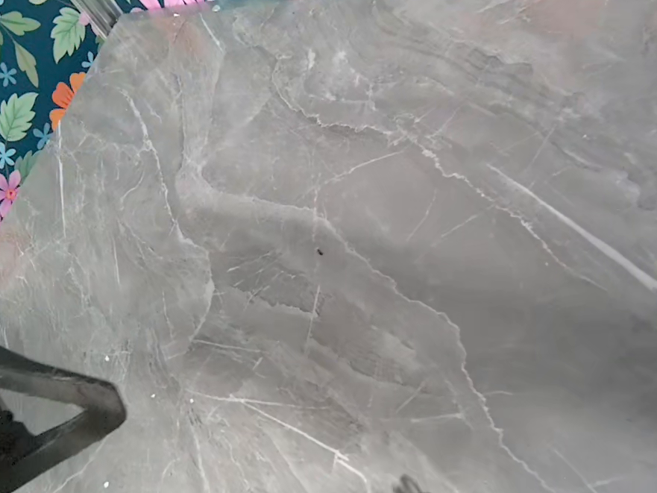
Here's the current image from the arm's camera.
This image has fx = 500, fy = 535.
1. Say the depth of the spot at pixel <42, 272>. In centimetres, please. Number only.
51.2
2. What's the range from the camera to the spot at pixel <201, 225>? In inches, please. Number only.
17.8
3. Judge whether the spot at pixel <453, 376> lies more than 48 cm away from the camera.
No
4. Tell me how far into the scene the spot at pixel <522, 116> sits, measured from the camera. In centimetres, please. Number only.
38.7
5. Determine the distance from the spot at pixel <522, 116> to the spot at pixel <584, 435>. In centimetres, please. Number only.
20.5
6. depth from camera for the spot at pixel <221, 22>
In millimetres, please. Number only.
598
